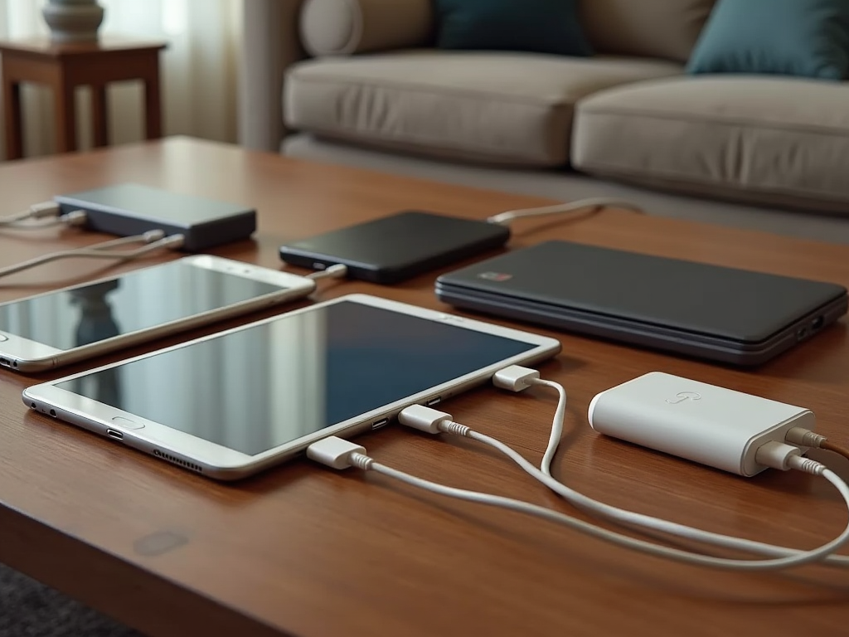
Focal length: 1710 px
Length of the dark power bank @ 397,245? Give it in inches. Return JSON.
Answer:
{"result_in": 5.4}
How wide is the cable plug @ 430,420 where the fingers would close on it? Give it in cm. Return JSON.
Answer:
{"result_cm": 1.1}
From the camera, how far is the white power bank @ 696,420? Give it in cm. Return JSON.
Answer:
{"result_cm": 73.0}
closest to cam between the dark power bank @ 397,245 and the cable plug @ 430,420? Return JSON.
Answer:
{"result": "cable plug"}
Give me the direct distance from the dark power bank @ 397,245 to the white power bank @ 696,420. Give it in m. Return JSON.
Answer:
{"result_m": 0.316}
